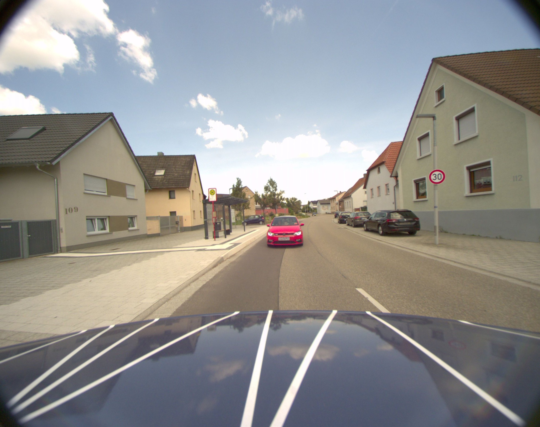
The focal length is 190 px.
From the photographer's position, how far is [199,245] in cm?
1028

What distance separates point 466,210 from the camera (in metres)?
9.61

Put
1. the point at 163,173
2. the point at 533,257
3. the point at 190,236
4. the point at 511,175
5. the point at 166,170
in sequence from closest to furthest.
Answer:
the point at 533,257, the point at 511,175, the point at 190,236, the point at 166,170, the point at 163,173

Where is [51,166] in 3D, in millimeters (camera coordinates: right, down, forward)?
(-10796, -2434, 9347)

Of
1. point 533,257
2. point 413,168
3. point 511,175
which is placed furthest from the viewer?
point 413,168

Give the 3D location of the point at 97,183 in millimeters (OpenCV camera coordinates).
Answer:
(-11243, -2071, 12273)

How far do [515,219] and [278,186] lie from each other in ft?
91.8

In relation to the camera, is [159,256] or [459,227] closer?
[159,256]

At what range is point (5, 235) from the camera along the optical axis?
8338 mm

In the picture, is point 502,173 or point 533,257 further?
point 502,173

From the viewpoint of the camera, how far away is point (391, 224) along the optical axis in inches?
397

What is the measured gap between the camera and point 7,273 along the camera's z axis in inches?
277

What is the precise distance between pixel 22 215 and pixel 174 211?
527 inches

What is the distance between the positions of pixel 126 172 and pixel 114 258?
9.34 meters

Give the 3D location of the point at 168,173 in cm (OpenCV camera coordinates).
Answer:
(-1300, -533, 2400)

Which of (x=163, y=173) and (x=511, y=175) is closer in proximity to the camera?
(x=511, y=175)

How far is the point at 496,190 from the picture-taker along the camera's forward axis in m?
8.19

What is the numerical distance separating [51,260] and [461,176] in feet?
67.4

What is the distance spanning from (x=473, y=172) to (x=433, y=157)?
247 centimetres

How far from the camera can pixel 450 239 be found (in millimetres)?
8938

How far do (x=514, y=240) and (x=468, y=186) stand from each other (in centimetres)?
309

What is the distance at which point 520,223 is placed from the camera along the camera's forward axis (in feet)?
24.3

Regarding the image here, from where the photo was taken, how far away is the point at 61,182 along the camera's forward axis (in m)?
10.0
